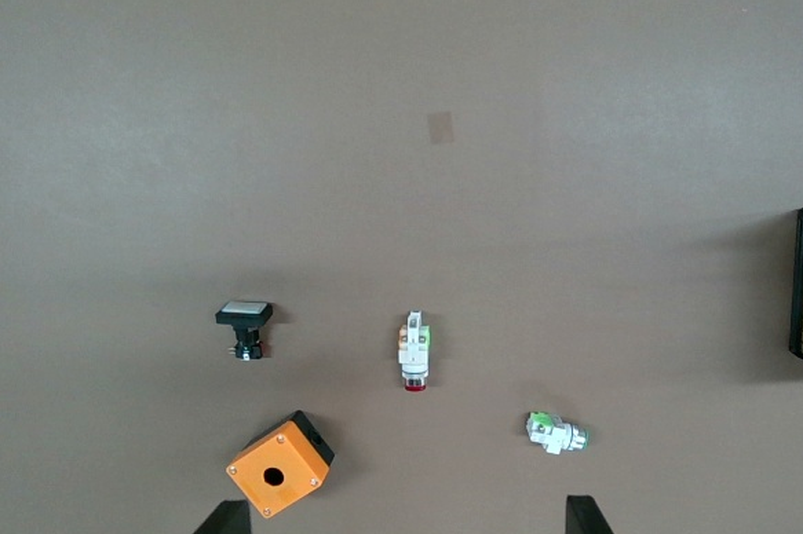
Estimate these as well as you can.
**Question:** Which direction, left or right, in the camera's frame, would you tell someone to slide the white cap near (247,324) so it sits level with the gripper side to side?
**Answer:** Right.

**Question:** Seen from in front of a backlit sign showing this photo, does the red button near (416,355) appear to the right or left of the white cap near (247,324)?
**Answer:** Right.

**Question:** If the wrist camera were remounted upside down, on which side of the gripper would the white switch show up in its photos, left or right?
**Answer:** Left.

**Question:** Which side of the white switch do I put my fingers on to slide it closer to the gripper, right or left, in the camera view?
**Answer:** Right.

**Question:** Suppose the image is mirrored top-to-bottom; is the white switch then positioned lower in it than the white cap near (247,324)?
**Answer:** No.

